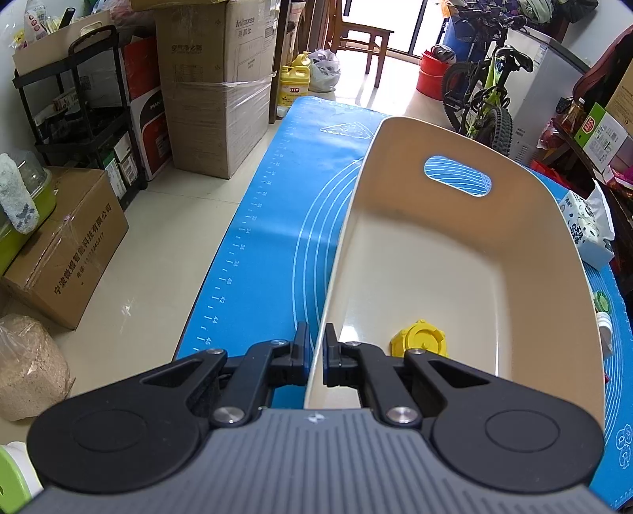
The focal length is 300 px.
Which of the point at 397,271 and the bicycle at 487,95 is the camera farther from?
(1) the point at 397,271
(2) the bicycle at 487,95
2
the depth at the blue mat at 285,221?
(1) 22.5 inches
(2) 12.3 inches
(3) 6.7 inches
2
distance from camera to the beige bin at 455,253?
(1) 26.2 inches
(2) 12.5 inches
2
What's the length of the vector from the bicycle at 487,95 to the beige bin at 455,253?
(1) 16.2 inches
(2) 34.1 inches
2
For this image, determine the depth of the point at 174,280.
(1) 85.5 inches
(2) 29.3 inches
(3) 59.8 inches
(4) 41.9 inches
2
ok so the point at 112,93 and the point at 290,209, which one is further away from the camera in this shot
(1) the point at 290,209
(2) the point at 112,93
2
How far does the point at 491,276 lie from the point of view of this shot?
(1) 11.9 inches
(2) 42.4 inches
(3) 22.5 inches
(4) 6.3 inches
1
